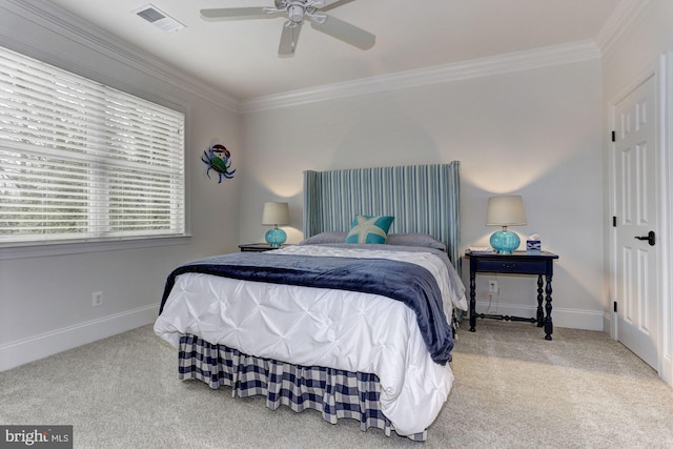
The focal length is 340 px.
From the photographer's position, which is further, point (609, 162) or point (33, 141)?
point (609, 162)

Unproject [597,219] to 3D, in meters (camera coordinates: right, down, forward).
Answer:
(2.49, -0.05, 3.24)

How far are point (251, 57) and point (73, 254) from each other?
2.46 metres

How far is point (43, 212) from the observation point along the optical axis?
264 centimetres

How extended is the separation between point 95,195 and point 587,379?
4.07 metres

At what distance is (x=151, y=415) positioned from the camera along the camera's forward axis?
1.83 metres

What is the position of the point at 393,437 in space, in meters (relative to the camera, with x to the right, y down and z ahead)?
(0.28, 1.03, 1.65)

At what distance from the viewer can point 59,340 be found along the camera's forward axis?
9.02 ft

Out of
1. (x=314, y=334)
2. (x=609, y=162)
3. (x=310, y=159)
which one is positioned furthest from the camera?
(x=310, y=159)

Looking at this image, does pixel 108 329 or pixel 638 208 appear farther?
pixel 108 329

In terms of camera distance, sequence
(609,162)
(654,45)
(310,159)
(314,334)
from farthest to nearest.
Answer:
(310,159), (609,162), (654,45), (314,334)

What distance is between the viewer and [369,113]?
4102mm

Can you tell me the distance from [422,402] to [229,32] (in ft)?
10.5

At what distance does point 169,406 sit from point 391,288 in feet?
4.71

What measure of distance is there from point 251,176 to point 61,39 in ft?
8.00

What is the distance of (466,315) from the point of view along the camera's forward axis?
11.8 ft

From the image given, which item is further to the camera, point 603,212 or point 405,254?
point 603,212

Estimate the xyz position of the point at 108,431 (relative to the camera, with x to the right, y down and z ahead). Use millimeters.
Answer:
(-1134, 1032, 1699)

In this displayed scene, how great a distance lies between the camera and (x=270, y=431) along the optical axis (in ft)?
5.57

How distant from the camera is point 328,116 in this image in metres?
4.31

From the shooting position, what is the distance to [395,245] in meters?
3.38

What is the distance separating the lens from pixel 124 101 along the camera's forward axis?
3266 mm

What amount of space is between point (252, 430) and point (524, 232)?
307 centimetres
